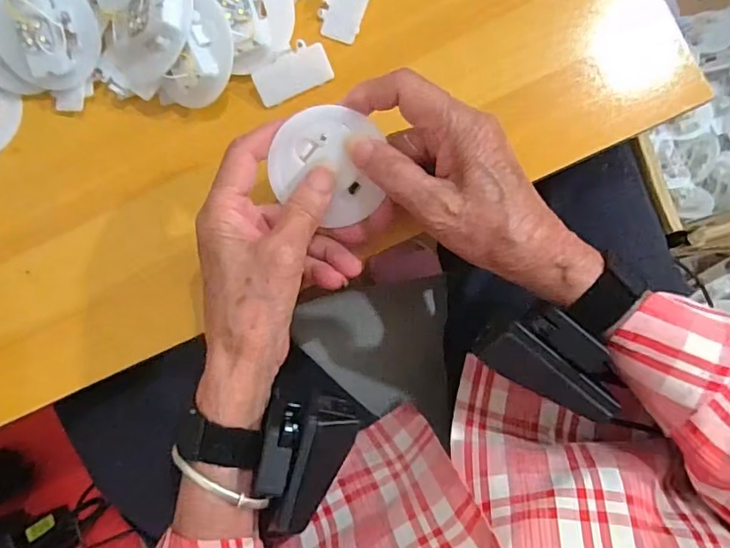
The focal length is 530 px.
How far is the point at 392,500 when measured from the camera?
1.011 feet

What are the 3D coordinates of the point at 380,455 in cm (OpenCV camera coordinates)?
(1.0, 11.6, 34.2)

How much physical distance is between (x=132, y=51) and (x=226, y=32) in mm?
63

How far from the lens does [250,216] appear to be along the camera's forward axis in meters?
0.288

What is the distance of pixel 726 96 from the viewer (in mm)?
724

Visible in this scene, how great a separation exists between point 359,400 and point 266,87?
0.252 m

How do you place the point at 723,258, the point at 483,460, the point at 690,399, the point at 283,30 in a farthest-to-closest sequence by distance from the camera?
the point at 723,258 > the point at 283,30 > the point at 483,460 > the point at 690,399

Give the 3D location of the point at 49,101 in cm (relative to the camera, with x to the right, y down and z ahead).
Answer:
(-21.5, -11.7, 35.6)

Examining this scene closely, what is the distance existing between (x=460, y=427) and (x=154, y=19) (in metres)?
0.296

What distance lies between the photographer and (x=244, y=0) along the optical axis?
317mm

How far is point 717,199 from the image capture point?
71.0 cm

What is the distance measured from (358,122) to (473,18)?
0.348 feet

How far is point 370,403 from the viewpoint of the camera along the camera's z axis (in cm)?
43.9

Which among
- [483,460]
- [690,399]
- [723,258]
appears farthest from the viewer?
[723,258]

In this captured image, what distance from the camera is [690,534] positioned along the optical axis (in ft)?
0.813

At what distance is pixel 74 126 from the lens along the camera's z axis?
352 millimetres

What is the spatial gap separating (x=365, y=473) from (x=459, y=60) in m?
0.257

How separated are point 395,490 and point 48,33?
34.6 centimetres

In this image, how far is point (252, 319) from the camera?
25.7cm

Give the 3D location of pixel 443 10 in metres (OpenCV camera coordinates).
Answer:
(0.048, -0.159, 0.322)

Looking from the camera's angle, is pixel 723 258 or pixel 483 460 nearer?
pixel 483 460

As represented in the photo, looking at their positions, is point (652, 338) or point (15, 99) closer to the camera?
point (652, 338)

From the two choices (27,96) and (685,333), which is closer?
(685,333)
